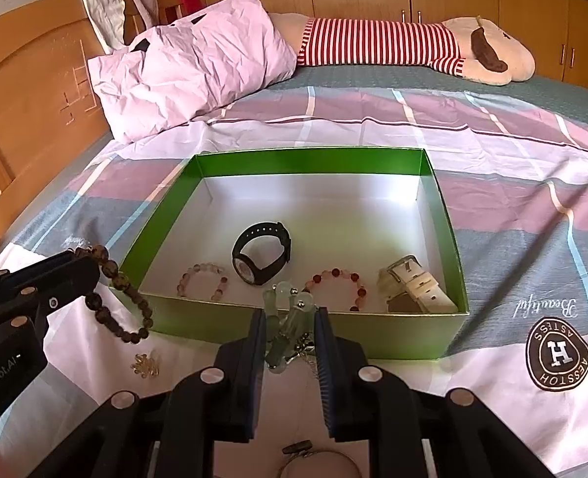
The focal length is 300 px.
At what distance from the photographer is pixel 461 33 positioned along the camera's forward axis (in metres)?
0.699

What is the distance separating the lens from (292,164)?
1.127 feet

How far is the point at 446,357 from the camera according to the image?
21.0 centimetres

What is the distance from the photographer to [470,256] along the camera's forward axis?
28.0 cm

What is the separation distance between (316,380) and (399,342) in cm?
7.1

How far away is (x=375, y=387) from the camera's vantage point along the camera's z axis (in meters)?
0.071

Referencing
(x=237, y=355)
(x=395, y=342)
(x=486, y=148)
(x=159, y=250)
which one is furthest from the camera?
(x=486, y=148)

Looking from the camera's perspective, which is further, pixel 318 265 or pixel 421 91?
pixel 421 91

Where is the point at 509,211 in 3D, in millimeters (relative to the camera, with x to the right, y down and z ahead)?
(274, -36, 314)

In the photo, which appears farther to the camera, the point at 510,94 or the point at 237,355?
the point at 510,94

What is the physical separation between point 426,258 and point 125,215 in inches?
16.50

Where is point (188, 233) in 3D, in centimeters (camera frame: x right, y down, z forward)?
(-12.5, -0.6, 34.6)

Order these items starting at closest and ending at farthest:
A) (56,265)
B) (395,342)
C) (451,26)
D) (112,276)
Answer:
1. (56,265)
2. (112,276)
3. (395,342)
4. (451,26)

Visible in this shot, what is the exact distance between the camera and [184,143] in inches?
22.23

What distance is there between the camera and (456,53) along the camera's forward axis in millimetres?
719

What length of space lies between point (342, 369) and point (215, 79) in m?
0.718

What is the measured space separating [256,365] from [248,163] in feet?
0.979

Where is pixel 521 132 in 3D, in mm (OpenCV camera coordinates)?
(466, -219, 463)

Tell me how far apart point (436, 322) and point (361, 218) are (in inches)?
7.27

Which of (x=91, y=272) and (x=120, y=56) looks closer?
(x=91, y=272)

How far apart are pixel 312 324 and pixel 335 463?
133 millimetres

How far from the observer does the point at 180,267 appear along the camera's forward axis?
1.055 feet

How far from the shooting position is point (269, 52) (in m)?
0.698
